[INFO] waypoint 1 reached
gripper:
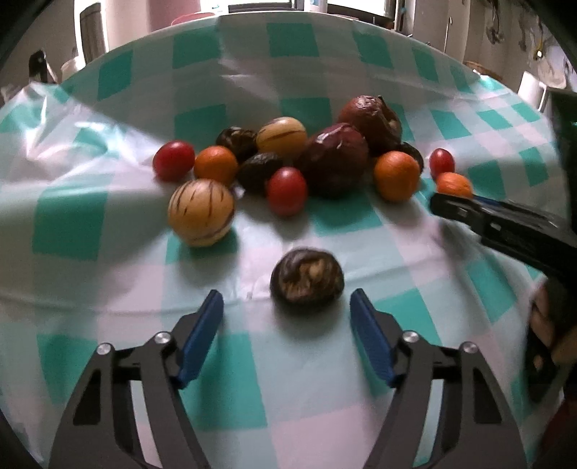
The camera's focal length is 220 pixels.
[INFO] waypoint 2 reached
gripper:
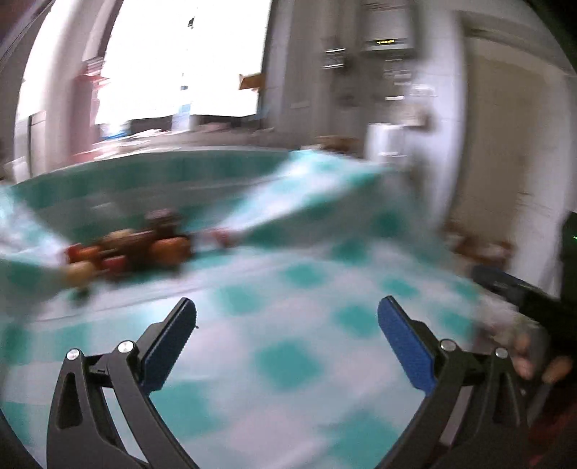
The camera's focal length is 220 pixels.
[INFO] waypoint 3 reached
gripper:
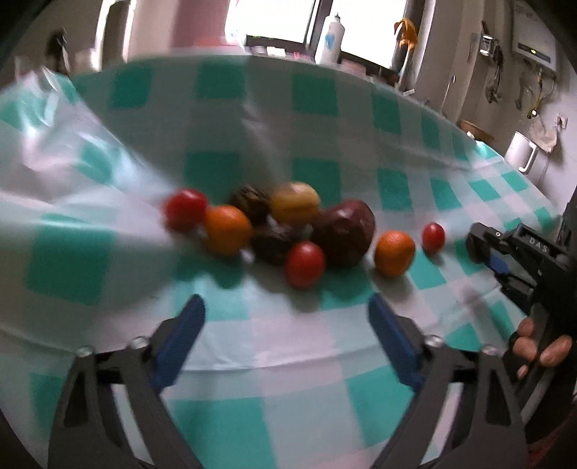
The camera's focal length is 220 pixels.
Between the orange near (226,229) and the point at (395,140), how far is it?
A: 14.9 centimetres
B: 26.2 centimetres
B: 26.2 centimetres

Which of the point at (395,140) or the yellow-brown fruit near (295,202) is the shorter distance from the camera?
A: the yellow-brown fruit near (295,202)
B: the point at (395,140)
A: the yellow-brown fruit near (295,202)

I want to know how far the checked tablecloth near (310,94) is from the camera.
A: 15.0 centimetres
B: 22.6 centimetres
B: 22.6 centimetres

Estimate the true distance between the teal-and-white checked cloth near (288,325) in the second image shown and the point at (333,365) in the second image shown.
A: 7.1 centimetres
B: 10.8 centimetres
A: 7.1 centimetres

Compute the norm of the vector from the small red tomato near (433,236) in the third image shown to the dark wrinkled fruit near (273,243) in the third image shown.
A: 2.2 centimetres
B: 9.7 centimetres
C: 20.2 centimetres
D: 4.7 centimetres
C: 20.2 centimetres

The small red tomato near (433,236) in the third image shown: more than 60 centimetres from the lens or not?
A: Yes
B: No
B: No

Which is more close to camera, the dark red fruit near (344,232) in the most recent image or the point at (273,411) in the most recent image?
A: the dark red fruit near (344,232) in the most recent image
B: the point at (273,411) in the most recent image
B: the point at (273,411) in the most recent image

